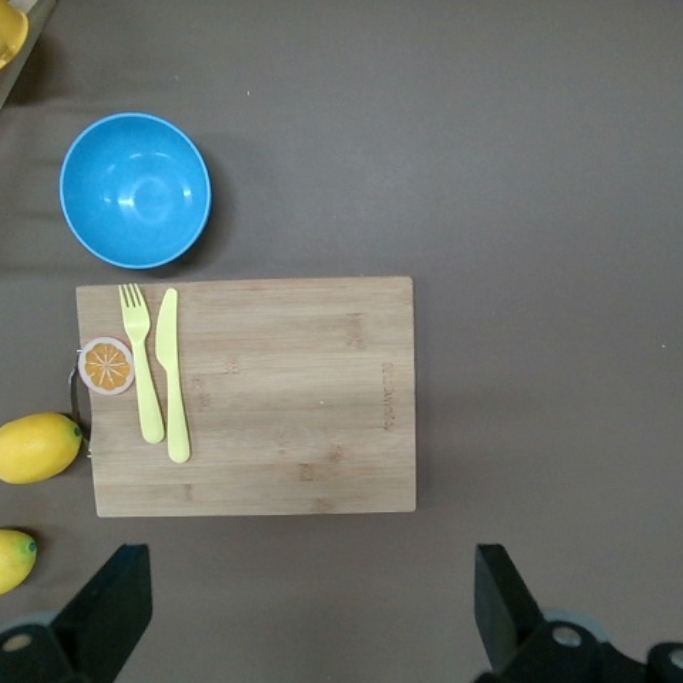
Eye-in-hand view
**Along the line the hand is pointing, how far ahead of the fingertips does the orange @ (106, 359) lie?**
38.0 centimeters

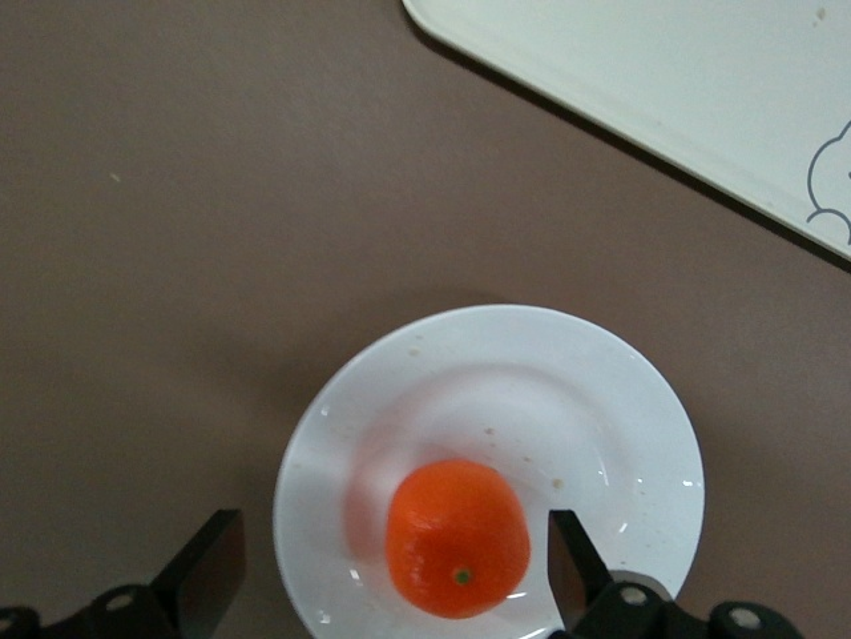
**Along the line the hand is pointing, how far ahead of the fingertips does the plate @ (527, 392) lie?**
11.5 centimeters

